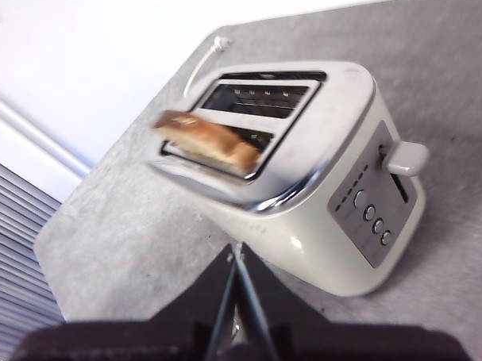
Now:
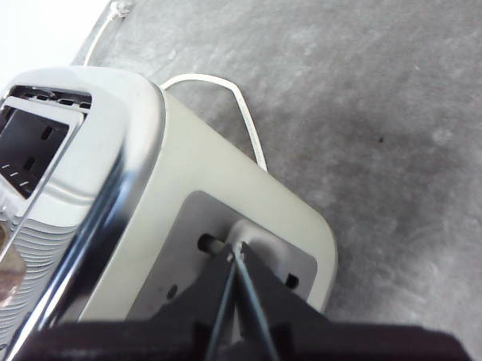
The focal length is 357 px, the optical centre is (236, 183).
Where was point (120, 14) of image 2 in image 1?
[221, 48]
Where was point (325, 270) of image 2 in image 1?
[420, 203]
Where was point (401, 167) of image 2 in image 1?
[467, 155]
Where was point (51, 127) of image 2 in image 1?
[286, 90]
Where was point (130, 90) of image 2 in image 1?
[354, 71]
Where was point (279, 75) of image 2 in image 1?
hidden
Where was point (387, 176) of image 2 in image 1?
[458, 160]
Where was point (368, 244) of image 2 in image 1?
[443, 199]
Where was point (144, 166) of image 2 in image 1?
[370, 101]
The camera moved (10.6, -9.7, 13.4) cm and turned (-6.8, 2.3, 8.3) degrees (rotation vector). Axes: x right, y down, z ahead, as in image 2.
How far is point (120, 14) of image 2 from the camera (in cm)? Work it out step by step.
Same point in image 1: (221, 48)
Lens distortion: small
Without the rotation = (221, 48) rotated by (6.8, -2.3, -8.3) degrees = (182, 2)
Parallax in x = 182 - 120 = 62 px
Pixels from centre = 182 - 236 = -54 px
Depth = (focal length * move right - pixels from centre * move ahead) / parallax = (357 * 10.6 - (-54) * 13.4) / 62 = (3784.2 - (-723.6)) / 62 = 4507.8 / 62 = 72.7 cm
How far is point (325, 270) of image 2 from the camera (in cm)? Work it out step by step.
Same point in image 1: (420, 203)
Lens distortion: small
Without the rotation = (420, 203) rotated by (6.8, -2.3, -8.3) degrees = (401, 135)
Parallax in y = 135 - 270 = -135 px
Pixels from centre = 135 - 183 = -48 px
Depth = (focal length * move down - pixels from centre * move ahead) / parallax = (357 * (-9.7) - (-48) * 13.4) / (-135) = (-3462.9 - (-643.2)) / (-135) = -2819.7 / (-135) = 20.9 cm
